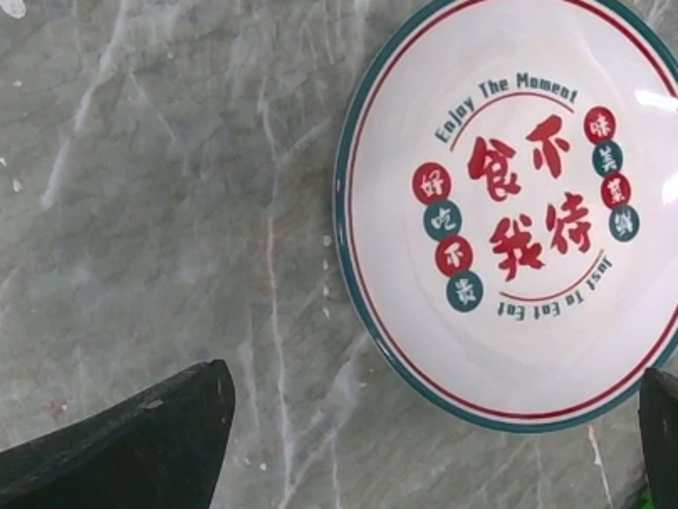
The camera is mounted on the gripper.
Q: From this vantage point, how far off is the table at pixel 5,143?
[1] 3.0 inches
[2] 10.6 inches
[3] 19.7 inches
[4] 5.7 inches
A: [2] 10.6 inches
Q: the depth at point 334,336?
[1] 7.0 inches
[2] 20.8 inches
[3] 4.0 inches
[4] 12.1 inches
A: [4] 12.1 inches
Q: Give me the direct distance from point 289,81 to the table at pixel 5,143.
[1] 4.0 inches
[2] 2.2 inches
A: [1] 4.0 inches
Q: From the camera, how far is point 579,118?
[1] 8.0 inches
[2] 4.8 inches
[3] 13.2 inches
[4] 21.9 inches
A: [3] 13.2 inches
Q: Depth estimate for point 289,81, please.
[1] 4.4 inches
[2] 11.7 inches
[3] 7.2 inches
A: [2] 11.7 inches
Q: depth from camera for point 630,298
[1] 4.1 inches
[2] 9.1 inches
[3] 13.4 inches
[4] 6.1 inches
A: [3] 13.4 inches
